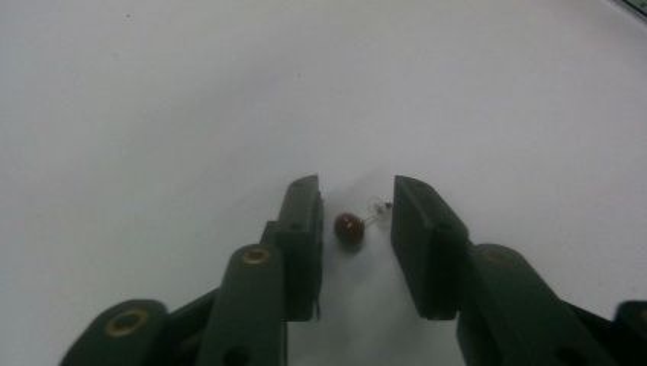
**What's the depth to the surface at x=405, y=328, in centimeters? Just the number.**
10.3

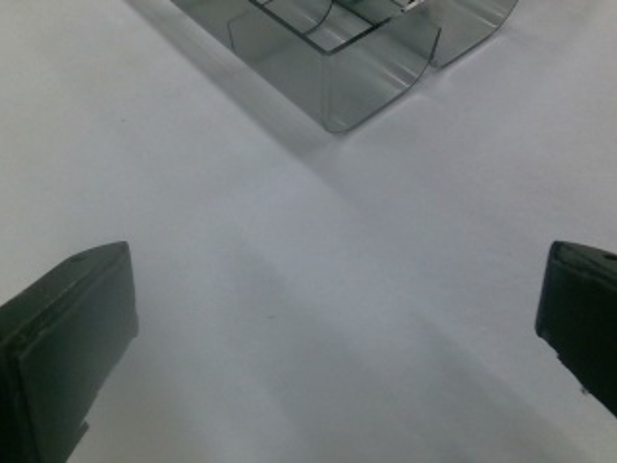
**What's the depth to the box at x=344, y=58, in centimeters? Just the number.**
13.5

